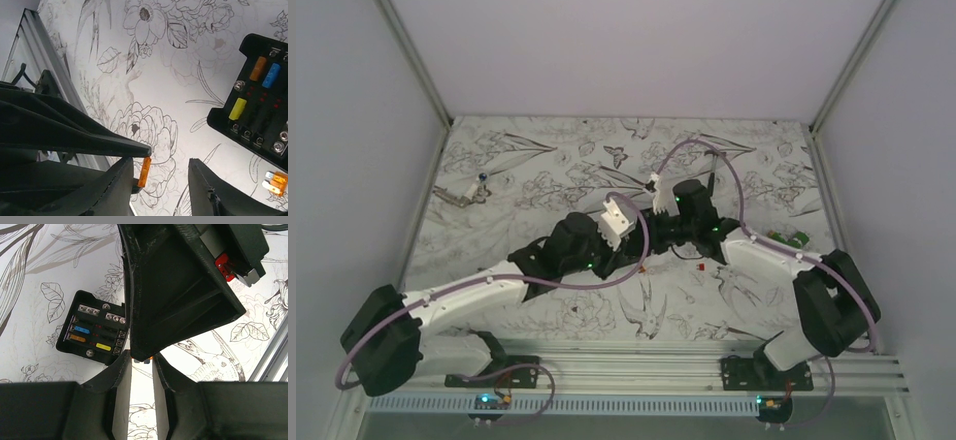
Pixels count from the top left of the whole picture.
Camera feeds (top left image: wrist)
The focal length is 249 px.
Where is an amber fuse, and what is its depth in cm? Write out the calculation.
Pixel: (257, 68)
Edges: (253, 80), (264, 57)
Apparent size = √((264 − 253)² + (80 − 57)²) = 25 px
Real size ≈ 2.0 cm
Depth = focal length × real size ÷ apparent size = 249 × 2.0 ÷ 25 = 19.9 cm
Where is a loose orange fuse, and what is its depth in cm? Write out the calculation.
Pixel: (277, 182)
Edges: (265, 178), (285, 186)
Apparent size = √((285 − 265)² + (186 − 178)²) = 22 px
Real size ≈ 1.8 cm
Depth = focal length × real size ÷ apparent size = 249 × 1.8 ÷ 22 = 20.4 cm
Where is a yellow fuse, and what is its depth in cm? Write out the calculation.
Pixel: (237, 108)
Edges: (232, 120), (243, 98)
Apparent size = √((243 − 232)² + (120 − 98)²) = 25 px
Real size ≈ 2.0 cm
Depth = focal length × real size ÷ apparent size = 249 × 2.0 ÷ 25 = 19.9 cm
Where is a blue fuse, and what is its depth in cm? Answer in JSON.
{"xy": [271, 76], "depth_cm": 19.0}
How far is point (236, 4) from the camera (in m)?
0.246
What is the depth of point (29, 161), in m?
0.165
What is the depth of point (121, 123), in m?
0.362
